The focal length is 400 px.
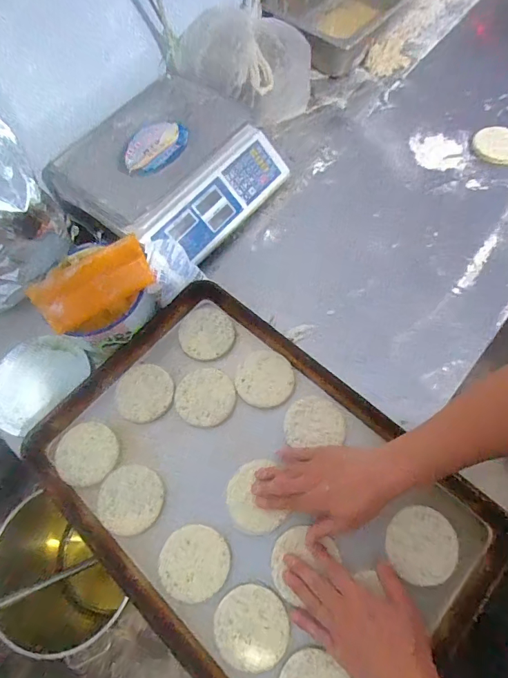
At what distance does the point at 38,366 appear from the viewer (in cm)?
69.9

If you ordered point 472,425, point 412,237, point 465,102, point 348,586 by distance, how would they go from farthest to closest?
point 465,102 > point 412,237 > point 348,586 > point 472,425

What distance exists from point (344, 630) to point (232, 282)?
20.83 inches

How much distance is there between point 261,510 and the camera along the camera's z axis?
0.58 m

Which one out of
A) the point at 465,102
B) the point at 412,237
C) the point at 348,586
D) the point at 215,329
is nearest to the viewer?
the point at 348,586

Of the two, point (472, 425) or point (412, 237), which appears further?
point (412, 237)

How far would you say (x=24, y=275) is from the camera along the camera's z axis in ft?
2.33

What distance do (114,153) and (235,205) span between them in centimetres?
23.9

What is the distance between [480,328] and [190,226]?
0.53 metres

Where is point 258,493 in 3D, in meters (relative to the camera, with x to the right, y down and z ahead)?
(0.006, 0.218, 0.569)

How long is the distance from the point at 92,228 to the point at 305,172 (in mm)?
458

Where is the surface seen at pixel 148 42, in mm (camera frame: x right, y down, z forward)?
(-212, -593, 806)

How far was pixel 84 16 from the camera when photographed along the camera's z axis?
761 millimetres

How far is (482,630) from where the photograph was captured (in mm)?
501

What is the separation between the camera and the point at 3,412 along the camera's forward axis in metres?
0.67

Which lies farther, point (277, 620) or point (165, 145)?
point (165, 145)

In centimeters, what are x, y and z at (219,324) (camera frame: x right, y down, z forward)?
(-6.0, -2.4, 69.7)

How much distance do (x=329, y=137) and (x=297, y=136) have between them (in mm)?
70

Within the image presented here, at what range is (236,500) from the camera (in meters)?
0.58

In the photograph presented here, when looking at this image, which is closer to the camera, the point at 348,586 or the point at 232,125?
the point at 348,586

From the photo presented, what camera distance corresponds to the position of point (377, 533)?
55.8 cm

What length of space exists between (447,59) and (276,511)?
113.9 centimetres

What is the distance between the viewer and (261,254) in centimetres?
77.4
